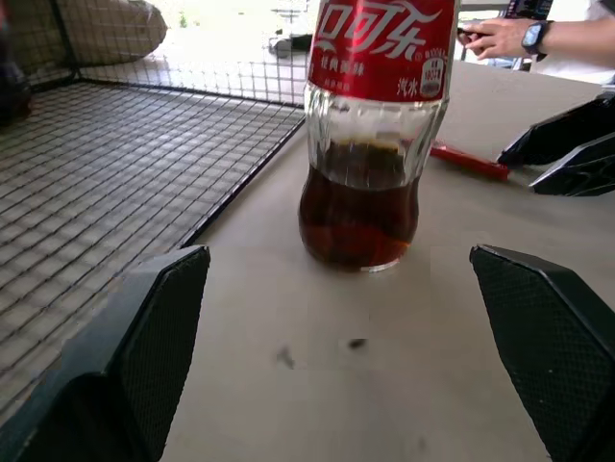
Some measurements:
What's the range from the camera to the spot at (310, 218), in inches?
6.7 inches.
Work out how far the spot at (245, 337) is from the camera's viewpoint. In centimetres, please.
13.4 centimetres.
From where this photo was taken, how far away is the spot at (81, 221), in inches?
7.2 inches.
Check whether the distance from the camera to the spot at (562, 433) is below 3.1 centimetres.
No.
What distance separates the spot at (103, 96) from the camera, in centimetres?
34.3 centimetres.
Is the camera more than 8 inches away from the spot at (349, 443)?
No.
